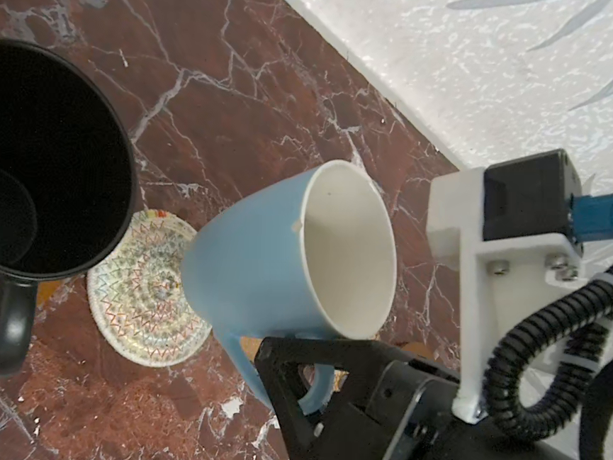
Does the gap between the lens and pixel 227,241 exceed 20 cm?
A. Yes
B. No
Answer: A.
